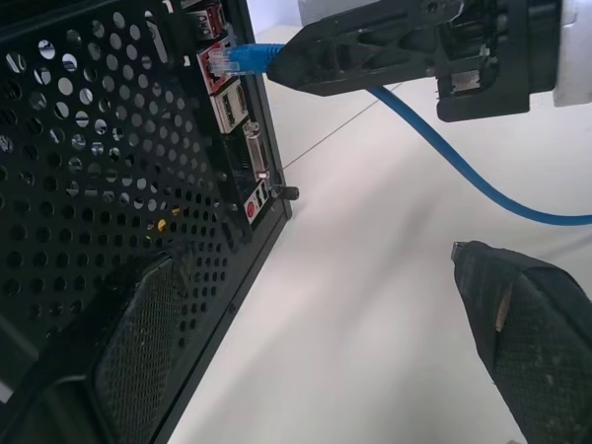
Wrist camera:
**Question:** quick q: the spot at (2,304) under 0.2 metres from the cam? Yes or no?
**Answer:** yes

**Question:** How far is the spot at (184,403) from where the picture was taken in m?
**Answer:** The camera sees the spot at (184,403) at a depth of 0.181 metres.

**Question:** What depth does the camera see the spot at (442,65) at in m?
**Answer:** The distance between the lens and the spot at (442,65) is 0.128 metres.

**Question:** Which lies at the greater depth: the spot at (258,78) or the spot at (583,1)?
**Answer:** Between the spot at (583,1) and the spot at (258,78), the one that lies farther from the camera is the spot at (258,78).

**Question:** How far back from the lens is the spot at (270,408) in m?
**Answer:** The spot at (270,408) has a depth from the camera of 0.179 metres.

